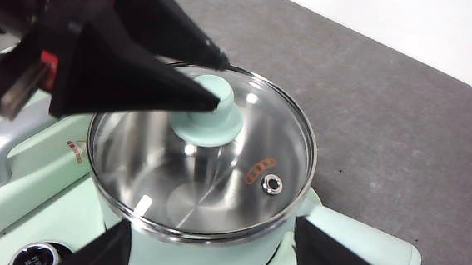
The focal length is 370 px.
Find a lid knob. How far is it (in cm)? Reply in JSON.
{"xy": [206, 129], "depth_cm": 23.4}
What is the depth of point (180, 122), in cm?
23.5
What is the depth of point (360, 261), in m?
0.092
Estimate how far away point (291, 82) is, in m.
0.540
